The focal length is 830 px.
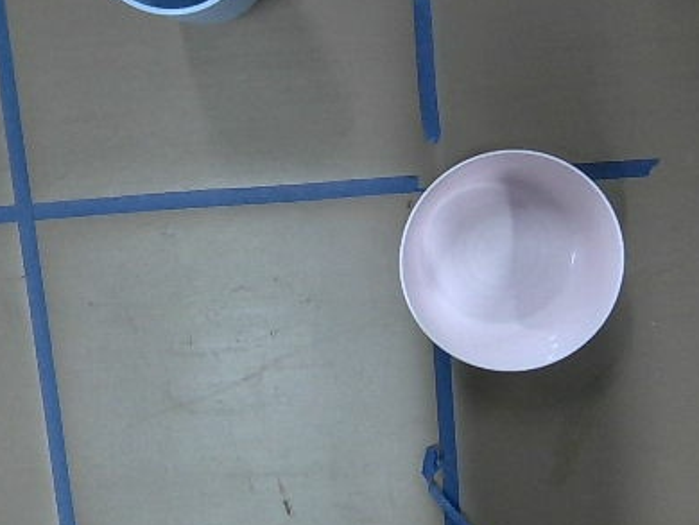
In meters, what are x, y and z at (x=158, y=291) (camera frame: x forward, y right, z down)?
(0.497, -0.113, 0.017)

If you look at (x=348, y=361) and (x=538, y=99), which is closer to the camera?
(x=538, y=99)

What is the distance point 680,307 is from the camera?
47.9 cm

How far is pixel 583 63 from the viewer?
0.460 m

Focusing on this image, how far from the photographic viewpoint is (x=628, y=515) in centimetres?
50.3

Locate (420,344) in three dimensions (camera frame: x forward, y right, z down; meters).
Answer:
(0.493, 0.042, 0.049)

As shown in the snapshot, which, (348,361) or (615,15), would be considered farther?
(348,361)

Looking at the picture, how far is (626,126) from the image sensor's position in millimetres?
464

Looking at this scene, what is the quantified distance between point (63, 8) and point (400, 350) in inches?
10.78

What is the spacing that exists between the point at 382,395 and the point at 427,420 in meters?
0.031

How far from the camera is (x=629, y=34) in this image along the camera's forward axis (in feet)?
1.494

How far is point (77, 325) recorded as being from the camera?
1.652 feet

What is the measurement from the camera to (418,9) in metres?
0.461

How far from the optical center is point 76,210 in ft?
1.613

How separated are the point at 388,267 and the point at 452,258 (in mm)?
38

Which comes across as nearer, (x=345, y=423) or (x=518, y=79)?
(x=518, y=79)

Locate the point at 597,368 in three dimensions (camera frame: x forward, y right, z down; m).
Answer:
(0.489, 0.148, 0.063)

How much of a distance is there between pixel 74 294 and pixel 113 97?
0.119 meters

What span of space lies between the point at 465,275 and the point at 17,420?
0.940 ft

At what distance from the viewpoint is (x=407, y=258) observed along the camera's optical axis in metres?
0.453

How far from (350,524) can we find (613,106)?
29.6 centimetres
